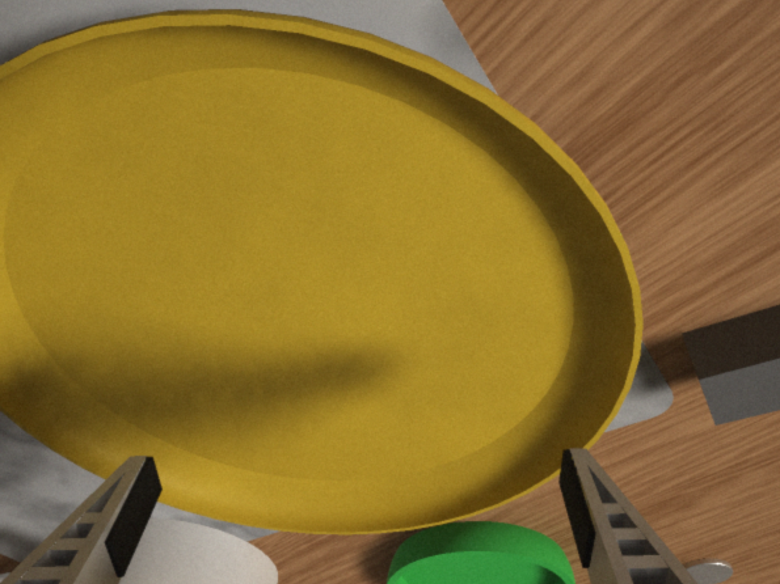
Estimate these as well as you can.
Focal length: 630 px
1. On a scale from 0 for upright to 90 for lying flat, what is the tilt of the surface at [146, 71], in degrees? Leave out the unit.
69
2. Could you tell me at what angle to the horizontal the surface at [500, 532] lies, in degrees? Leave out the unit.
75
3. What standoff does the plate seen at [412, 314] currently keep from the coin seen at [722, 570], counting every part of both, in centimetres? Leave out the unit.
9.8
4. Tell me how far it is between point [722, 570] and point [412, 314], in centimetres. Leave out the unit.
17.0
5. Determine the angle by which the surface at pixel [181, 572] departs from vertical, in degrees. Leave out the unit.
0
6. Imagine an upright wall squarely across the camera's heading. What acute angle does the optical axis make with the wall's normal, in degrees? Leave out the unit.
47
